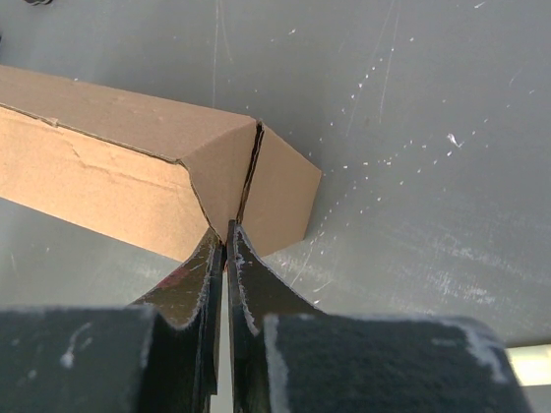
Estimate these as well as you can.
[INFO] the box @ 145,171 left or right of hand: Left
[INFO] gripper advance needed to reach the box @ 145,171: 0.024 metres
